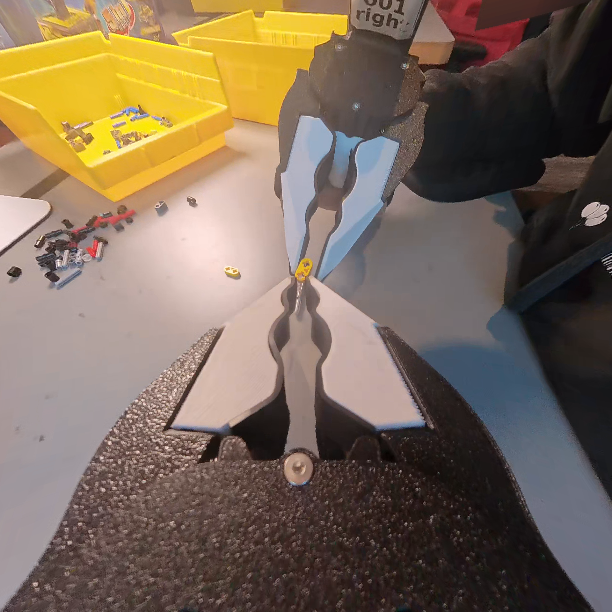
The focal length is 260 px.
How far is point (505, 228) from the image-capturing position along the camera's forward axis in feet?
0.898

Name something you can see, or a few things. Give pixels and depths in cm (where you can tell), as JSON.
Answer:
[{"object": "grey table", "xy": [132, 331], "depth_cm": 21.4}, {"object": "short grey axle", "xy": [299, 299]}, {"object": "yellow bin", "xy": [126, 132], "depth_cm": 42.4}, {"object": "yellow connector", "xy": [304, 267], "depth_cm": 15.3}]

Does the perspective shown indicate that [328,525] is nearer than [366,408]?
Yes

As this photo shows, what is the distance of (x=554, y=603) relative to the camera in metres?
0.039

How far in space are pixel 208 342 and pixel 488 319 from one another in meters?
0.220

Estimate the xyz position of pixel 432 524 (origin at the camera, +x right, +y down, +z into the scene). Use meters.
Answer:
(0.022, 0.038, 0.045)

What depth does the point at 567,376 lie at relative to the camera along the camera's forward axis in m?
0.166

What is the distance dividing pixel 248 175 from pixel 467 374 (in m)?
0.341

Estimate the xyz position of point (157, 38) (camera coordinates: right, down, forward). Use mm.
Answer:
(-292, -527, 505)

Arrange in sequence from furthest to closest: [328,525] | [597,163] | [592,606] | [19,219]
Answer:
1. [19,219]
2. [597,163]
3. [592,606]
4. [328,525]

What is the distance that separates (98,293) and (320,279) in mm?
216

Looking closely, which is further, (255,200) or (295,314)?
(255,200)

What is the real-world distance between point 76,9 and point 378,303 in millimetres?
657

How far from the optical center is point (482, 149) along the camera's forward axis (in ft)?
0.950

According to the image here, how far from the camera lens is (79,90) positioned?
1.392 ft

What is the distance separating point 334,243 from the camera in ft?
0.510

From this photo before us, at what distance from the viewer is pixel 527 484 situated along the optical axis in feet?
0.485

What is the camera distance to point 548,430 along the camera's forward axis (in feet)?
0.536
